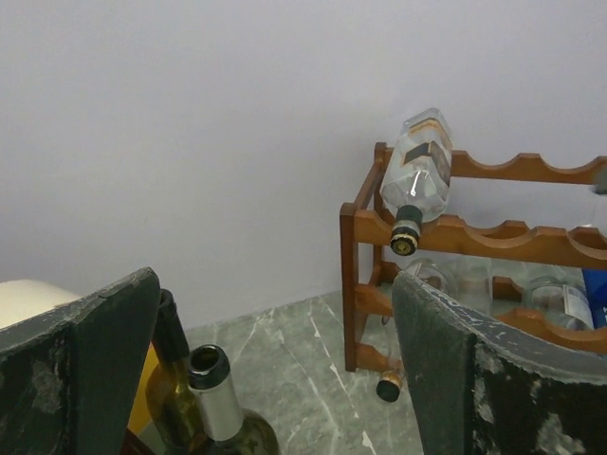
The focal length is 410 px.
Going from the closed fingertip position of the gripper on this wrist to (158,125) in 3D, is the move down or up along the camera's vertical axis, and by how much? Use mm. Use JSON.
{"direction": "up", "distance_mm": 158}

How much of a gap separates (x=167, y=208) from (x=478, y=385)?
58.1 centimetres

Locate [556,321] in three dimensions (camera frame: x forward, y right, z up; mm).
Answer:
(551, 336, -126)

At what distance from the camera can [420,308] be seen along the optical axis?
117 mm

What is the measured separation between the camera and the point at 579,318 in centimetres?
54.6

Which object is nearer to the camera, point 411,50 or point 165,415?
point 165,415

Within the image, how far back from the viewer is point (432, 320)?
0.353 feet

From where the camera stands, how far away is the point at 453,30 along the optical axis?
609 mm

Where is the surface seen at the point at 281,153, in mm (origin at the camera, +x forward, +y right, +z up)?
(621, -34, 113)

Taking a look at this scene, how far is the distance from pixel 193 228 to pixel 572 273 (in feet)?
2.03

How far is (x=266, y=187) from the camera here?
638mm

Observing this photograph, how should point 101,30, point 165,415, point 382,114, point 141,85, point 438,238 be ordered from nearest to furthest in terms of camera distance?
point 165,415 → point 438,238 → point 101,30 → point 141,85 → point 382,114

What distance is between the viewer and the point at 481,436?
0.264 ft

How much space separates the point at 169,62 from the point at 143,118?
0.08 metres

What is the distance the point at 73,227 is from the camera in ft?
1.91

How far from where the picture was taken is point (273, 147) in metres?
0.61

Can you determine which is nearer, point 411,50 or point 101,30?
point 101,30

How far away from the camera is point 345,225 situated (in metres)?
0.47

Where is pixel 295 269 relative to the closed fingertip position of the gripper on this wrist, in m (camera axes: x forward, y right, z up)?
(0.573, -0.004, -0.056)

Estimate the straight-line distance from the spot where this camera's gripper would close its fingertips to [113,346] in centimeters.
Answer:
5.9

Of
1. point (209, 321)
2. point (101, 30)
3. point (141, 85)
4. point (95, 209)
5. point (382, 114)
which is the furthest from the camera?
point (209, 321)

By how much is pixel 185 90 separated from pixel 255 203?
0.641 feet

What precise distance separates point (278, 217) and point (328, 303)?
0.611 ft

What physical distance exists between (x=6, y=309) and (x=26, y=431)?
0.40 meters

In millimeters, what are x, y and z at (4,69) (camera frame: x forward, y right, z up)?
(476, -360, 190)

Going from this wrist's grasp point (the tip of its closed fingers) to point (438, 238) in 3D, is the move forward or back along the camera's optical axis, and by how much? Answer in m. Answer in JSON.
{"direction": "forward", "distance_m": 0.301}

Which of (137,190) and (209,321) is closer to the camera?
(137,190)
